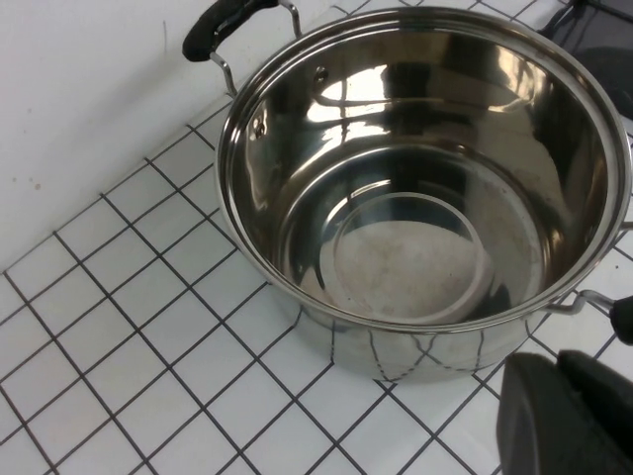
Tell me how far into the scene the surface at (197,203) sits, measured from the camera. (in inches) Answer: Approximately 19.8 in.
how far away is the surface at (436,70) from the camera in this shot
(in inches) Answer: Approximately 16.9 in.
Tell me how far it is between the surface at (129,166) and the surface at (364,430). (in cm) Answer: Approximately 29.6 cm.
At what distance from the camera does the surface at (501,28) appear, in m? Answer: Approximately 0.391 m.
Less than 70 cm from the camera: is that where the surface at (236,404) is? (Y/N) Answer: Y.
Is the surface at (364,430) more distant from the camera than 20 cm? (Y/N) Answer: Y.
